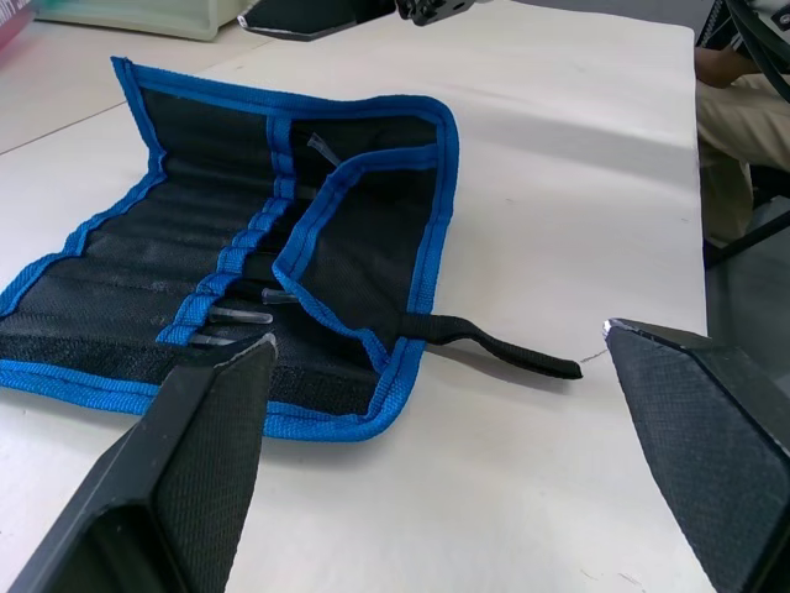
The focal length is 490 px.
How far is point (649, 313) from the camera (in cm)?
21.1
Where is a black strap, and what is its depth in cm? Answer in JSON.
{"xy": [440, 330], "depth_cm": 18.4}
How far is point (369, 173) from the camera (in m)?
0.24
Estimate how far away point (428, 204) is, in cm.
24.2
